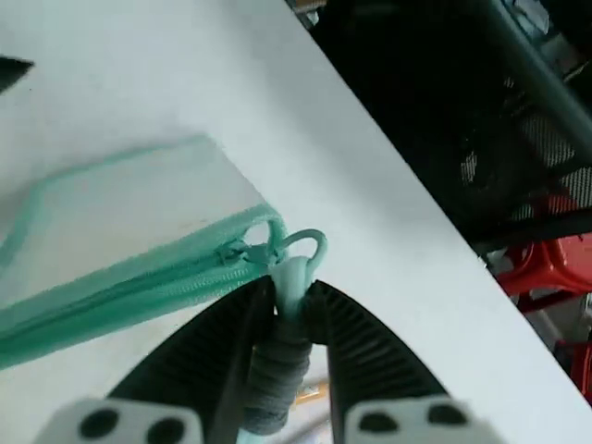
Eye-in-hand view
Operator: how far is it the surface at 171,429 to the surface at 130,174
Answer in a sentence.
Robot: I get 11.6 inches.
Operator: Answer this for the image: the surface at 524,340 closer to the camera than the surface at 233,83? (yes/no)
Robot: No.
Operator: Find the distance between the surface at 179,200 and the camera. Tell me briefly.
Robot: 13.6 inches, roughly.
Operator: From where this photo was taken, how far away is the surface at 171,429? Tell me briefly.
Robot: 2.8 inches from the camera.
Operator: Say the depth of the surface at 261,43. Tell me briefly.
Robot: 17.2 inches or so.
